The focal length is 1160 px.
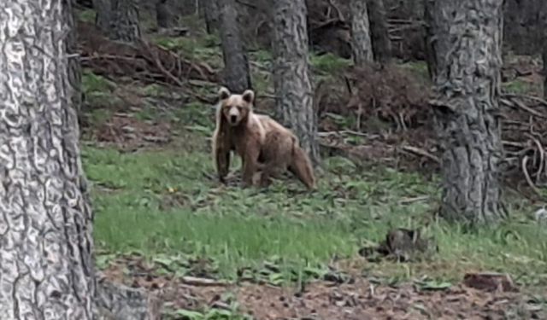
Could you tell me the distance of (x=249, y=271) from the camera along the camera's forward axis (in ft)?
24.5

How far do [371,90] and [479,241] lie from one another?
11.1 meters

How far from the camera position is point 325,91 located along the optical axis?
69.6ft

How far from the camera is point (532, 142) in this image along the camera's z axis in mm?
15250

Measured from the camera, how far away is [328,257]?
8320 millimetres

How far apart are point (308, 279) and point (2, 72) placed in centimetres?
352

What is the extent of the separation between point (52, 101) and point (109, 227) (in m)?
4.64

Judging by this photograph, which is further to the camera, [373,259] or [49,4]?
[373,259]

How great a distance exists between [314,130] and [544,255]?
286 inches

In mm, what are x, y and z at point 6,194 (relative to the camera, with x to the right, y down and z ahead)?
(-1005, 129, 4379)

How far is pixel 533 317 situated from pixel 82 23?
66.6 ft

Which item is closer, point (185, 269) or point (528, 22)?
point (185, 269)

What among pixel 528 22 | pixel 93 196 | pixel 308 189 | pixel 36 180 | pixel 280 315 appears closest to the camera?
pixel 36 180

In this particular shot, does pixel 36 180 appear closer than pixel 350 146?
Yes

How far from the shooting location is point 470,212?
10.5 meters

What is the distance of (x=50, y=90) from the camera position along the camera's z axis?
4461mm

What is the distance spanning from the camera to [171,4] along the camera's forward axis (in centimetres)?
3412

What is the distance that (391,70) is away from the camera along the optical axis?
72.8 ft

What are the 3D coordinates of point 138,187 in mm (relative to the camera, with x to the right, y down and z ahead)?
(-1512, 307, 13070)

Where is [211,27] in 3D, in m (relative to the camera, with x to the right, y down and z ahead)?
(-1.60, -3.42, 30.02)

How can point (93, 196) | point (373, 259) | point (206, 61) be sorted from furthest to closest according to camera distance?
point (206, 61) > point (93, 196) > point (373, 259)

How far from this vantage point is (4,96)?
4363 mm

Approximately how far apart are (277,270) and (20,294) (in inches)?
130
